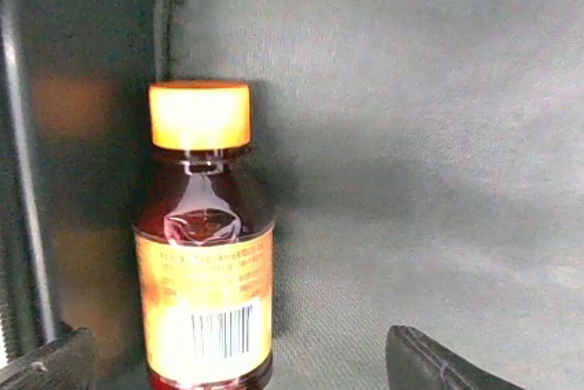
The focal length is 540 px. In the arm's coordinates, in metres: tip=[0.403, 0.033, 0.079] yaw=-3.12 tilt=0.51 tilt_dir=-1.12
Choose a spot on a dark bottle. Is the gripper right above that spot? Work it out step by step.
Dark bottle: at (203, 229)
Going straight down, the gripper lands at: (260, 302)
Gap right in the picture ≈ -0.015 m
Gap up in the picture ≈ 0.026 m
Picture right, in the arm's axes = (cos(yaw), sin(yaw)) = (cos(-3.12), sin(-3.12)) = (-1.000, -0.022)
Picture up, in the arm's axes = (-sin(yaw), cos(yaw)) = (0.022, -1.000)
Move = gap right × picture right + gap up × picture up = -0.015 × (-1.000, -0.022) + 0.026 × (0.022, -1.000) = (0.016, -0.026) m
Target = tip + move = (0.403, 0.033) + (0.016, -0.026) = (0.419, 0.007) m
Distance to move = √(0.016² + (-0.026)²) = 0.031 m
Lined up (within 0.02 m)? 0.031 ≥ 0.02, so no
